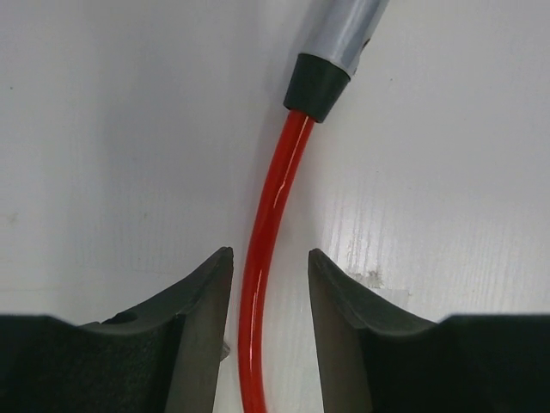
The distance between the lens and the spot at <186, 368> is 0.08 metres.
The distance between the lens and the spot at <453, 206> is 0.16 metres.
The distance between the lens and the spot at <134, 327> is 0.06 metres.
The distance between the lens and the spot at <490, 197> is 0.16 metres.
The distance between the lens and the spot at <280, 311> is 0.18 metres.
The distance between the lens and the spot at <109, 75> is 0.16 metres.
The segment joining the spot at <186, 368> and the spot at <109, 75> has a length of 0.14 metres.
From the viewpoint of this photo, the spot at <484, 265> is 0.17 metres away.
